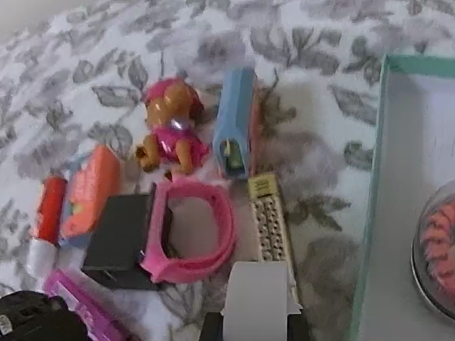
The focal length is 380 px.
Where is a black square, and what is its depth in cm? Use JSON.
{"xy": [118, 242], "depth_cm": 19.9}
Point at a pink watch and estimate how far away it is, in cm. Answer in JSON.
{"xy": [190, 239], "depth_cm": 22.1}
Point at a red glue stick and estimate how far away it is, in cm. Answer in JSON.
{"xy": [49, 221], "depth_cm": 23.8}
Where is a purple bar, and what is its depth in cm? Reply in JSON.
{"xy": [87, 307], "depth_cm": 20.7}
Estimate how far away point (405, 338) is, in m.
0.162
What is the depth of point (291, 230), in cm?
20.7
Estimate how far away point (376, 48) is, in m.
0.248
